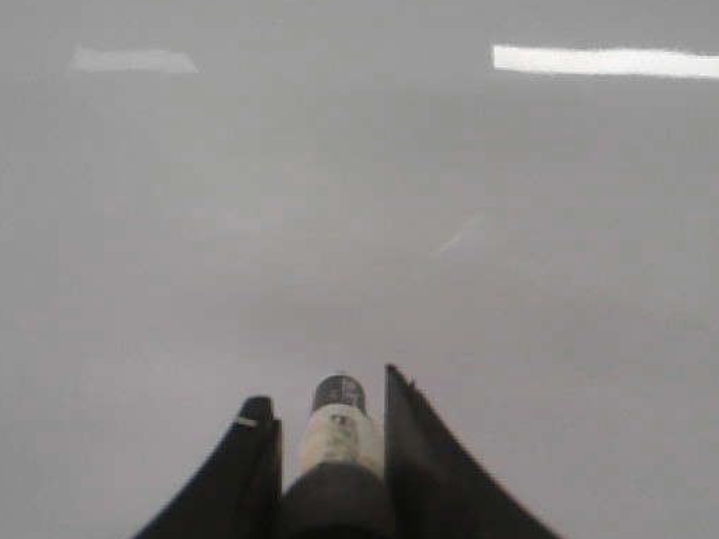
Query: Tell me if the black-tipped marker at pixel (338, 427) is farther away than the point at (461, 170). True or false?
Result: false
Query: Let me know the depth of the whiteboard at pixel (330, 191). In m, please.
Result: From where the picture was taken, the whiteboard at pixel (330, 191) is about 0.268 m away.
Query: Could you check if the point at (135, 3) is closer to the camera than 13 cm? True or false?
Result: false
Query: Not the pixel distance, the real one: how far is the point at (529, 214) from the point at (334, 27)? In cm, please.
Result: distance from the point at (529, 214) to the point at (334, 27) is roughly 10.0 cm
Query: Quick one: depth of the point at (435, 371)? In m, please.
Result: The z-distance from the camera to the point at (435, 371) is 0.273 m.
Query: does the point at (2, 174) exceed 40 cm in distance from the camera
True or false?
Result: false
